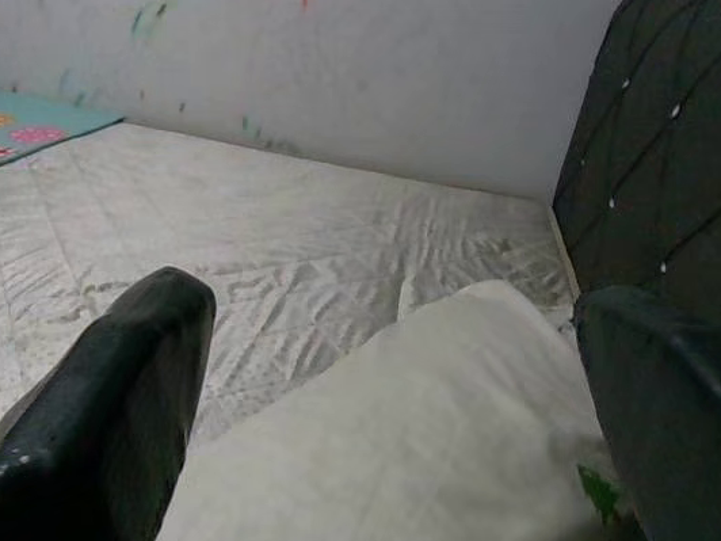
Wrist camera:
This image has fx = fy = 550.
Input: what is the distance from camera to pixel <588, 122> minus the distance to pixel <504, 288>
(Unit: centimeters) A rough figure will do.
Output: ~45 cm
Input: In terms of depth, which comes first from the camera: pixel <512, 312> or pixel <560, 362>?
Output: Pixel <560, 362>
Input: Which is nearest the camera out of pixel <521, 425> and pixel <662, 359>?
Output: Pixel <662, 359>
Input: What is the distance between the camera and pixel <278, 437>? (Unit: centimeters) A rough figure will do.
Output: ~44 cm
